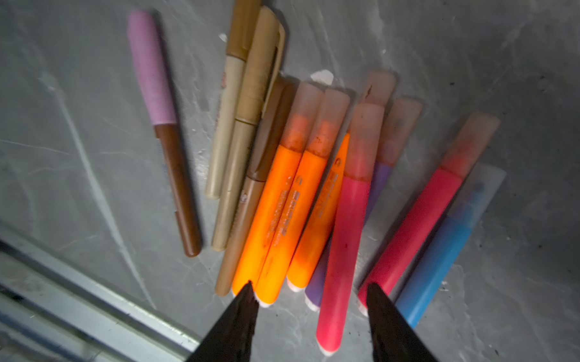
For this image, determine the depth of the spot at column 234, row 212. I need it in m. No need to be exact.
0.14 m
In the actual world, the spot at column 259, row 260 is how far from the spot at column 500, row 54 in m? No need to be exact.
0.18 m
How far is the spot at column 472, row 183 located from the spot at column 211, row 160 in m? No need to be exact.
0.16 m
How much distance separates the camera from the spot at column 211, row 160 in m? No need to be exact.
0.13 m
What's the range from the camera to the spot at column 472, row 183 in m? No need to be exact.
0.12 m
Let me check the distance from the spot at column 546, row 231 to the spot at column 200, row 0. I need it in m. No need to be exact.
0.25 m
